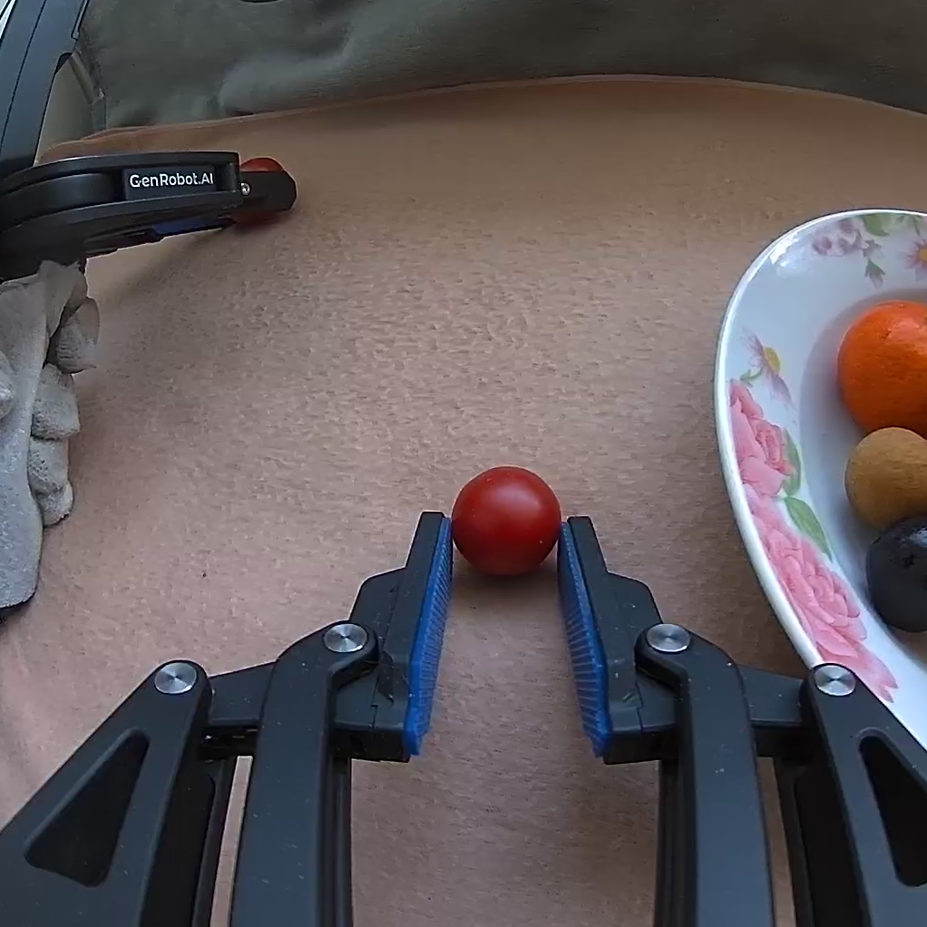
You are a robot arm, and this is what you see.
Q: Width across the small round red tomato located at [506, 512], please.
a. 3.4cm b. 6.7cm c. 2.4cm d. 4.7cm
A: c. 2.4cm
